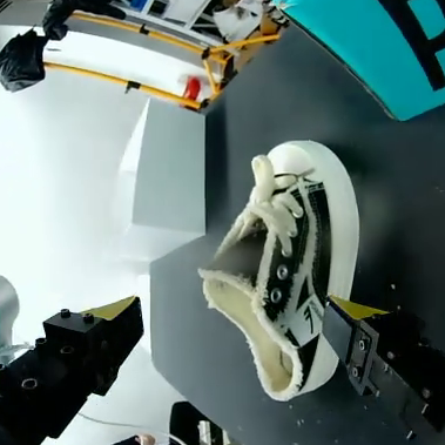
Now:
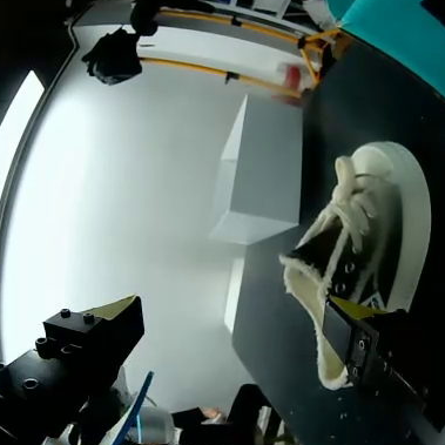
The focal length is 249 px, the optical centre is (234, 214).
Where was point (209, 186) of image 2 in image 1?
[106, 201]
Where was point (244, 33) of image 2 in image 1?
[150, 42]
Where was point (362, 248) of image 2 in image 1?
[292, 250]
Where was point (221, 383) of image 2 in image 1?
[149, 405]
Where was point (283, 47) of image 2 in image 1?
[186, 58]
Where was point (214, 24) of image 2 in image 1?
[122, 31]
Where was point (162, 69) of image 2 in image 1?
[65, 76]
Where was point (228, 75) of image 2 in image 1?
[129, 84]
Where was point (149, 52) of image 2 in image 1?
[54, 57]
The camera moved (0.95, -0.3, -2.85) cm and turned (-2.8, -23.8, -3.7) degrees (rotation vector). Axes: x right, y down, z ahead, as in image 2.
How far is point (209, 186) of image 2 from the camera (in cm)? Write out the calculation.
Match in image 1: (106, 201)
Lens distortion: too large to triangulate
Depth by eye ≈ 178.3 cm
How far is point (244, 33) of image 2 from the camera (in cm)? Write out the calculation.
Match in image 1: (150, 42)
Lens distortion: too large to triangulate
Depth by eye ≈ 177.6 cm
